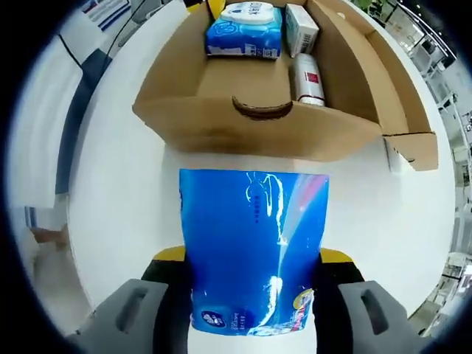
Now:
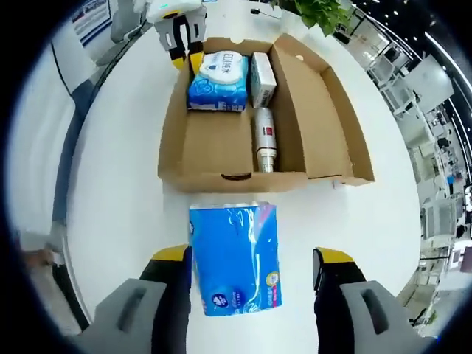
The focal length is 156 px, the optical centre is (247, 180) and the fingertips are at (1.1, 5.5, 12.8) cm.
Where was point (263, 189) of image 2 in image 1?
[306, 151]
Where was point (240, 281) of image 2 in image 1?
[250, 297]
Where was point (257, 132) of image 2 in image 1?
[297, 80]
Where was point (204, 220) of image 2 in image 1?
[202, 186]
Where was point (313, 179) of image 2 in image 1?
[389, 138]
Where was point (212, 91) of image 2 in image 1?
[237, 31]
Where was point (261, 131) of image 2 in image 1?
[302, 77]
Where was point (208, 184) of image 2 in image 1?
[215, 131]
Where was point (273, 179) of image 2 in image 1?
[327, 123]
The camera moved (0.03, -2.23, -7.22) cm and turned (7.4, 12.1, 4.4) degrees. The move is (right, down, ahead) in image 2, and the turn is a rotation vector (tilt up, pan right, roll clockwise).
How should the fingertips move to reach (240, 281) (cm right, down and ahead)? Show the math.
In image 1: (250, 297)
Lens distortion: large, but it mostly cancels out here
Without the rotation = (250, 297) rotated by (-7.4, -12.1, -4.4) degrees = (226, 335)
Parallax in y = 335 - 281 = 54 px
Pixels from centre = 335 - 180 = 155 px
Depth = (focal length × move down - pixels from centre × move ahead) / parallax = (156 × (-2.23) - 155 × (-7.22)) / 54 = (-347.88 - (-1119.1)) / 54 = 771.22 / 54 = 14.3 cm
Right of the camera ≈ -0.7 cm
Down from the camera ≈ 11.0 cm
From the fingertips = (right, down, depth) - fingertips = (-0.7, 11.0, 14.3) - (1.1, 5.5, 12.8) = (-1.8, 5.5, 1.5) cm
If I closed now, would that point be between the fingertips? no
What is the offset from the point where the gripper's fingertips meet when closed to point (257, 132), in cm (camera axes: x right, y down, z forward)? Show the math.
In image 1: (297, 80)
Lens distortion: too large to triangulate
Depth by eye ≈ 23.7 cm
Right of the camera ≈ 1.6 cm
Down from the camera ≈ -7.5 cm
From the fingertips = (right, down, depth) - fingertips = (1.6, -7.5, 23.7) - (1.1, 5.5, 12.8) = (0.5, -13.0, 10.9) cm
If I closed now, would that point be between the fingertips? no
